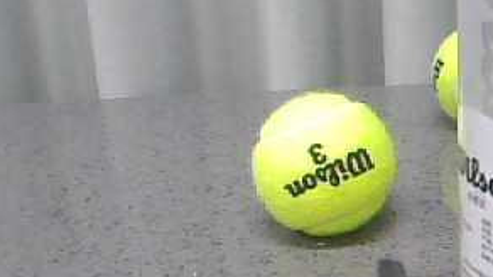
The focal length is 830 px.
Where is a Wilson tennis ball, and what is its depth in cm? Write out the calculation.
Pixel: (444, 66)
Endpoints: (444, 110), (446, 37)
Span in pixels = √((446 − 444)² + (110 − 37)²) = 73 px
Physical span ≈ 4.8 cm
Distance = focal length × physical span ÷ span in pixels = 830 × 4.8 ÷ 73 = 54.6 cm
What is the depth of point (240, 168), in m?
0.492
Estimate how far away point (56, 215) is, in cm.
43.8
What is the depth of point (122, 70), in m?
0.656
